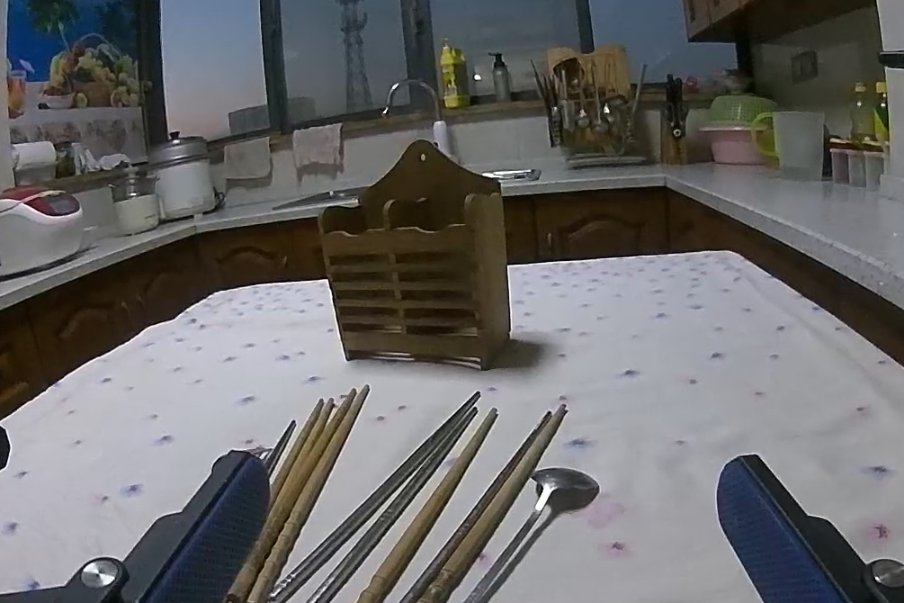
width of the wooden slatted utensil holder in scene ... 158 millimeters
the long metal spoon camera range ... 211 millimeters
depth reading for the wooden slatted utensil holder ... 442 millimeters
